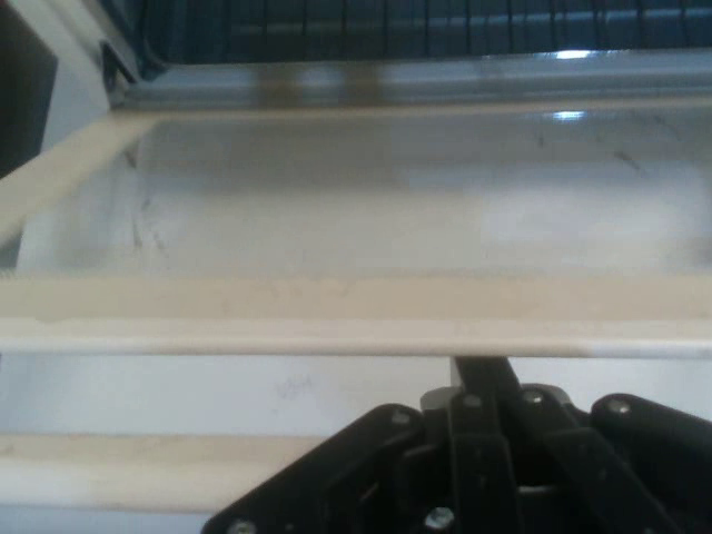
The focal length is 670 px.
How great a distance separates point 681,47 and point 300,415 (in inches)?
11.95

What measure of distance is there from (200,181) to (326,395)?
14.9 centimetres

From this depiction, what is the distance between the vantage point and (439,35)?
1.350 ft

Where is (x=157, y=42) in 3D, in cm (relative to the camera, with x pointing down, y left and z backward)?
(-12.9, 11.5, -39.2)

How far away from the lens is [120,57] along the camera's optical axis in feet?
1.201

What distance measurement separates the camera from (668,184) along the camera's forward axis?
0.385 m

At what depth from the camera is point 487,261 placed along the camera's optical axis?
37.8 centimetres

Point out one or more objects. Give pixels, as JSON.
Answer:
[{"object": "dark wire rack", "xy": [388, 29]}, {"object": "handle bar", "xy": [135, 466]}]

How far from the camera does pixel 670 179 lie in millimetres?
386

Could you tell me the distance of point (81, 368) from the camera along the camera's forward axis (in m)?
0.381

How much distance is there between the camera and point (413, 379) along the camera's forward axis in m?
0.365

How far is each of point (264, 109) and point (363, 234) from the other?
9.9cm

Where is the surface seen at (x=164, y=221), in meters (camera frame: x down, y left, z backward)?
(-0.026, 0.114, -0.398)

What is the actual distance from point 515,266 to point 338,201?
108mm

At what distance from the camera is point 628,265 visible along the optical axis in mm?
372
